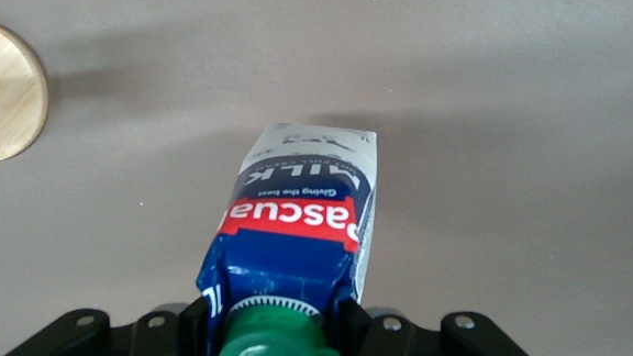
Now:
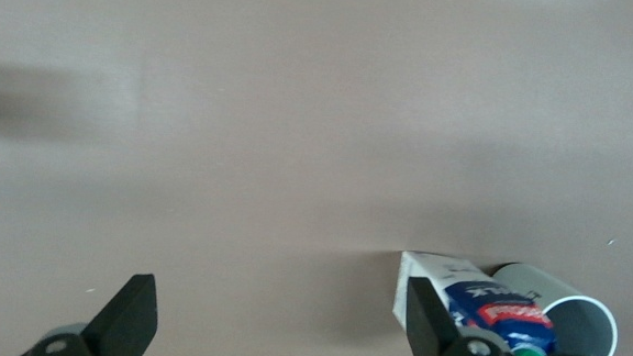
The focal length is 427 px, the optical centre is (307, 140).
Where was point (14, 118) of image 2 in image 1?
[141, 91]
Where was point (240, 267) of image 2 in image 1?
[435, 205]
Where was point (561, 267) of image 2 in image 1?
out of view
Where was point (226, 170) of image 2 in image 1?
[398, 96]
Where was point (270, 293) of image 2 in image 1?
[475, 227]
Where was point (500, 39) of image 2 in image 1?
out of view
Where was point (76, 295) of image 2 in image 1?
hidden
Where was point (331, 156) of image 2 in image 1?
[521, 50]
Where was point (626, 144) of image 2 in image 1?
out of view
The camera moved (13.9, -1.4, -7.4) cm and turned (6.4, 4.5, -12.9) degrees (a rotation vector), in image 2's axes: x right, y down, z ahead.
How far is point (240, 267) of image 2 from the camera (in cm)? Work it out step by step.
Same point in image 1: (435, 205)
Lens distortion: small
Corrected for the turn = (435, 205) rotated by (-6.4, -4.5, 12.9) degrees = (379, 276)
Parallax in x = 379 - 240 = 139 px
Pixels from centre = 379 - 307 = 72 px
Depth = (focal length * move right - pixels from centre * move ahead) / parallax = (427 * 13.9 - 72 * (-7.4)) / 139 = (5935.3 - (-532.8)) / 139 = 6468.1 / 139 = 46.5 cm
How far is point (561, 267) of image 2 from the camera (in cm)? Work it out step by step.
Same point in image 1: out of view, so can't triangulate
Depth by eye ≈ 48.1 cm
